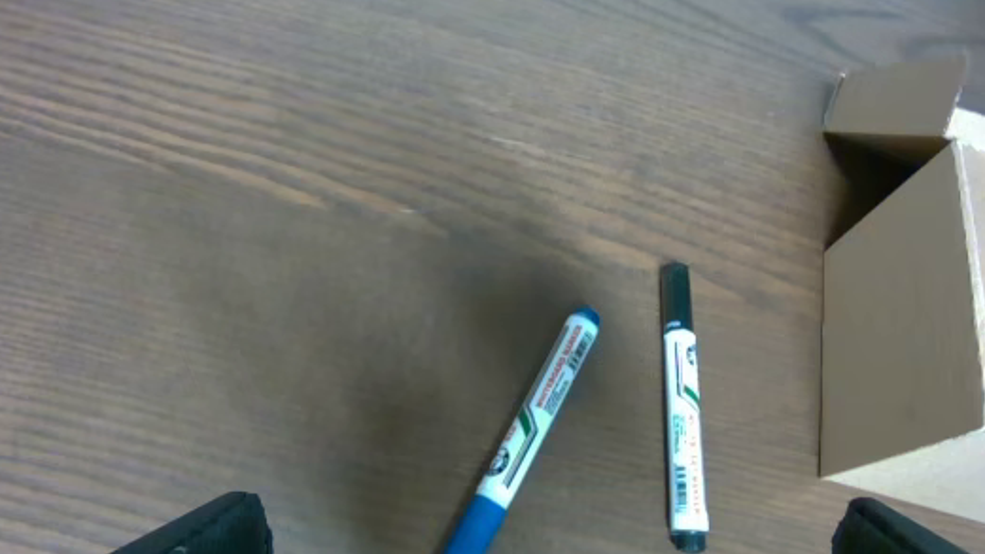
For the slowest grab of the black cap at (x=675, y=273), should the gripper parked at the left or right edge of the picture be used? left
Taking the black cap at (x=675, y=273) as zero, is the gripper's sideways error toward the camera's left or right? left
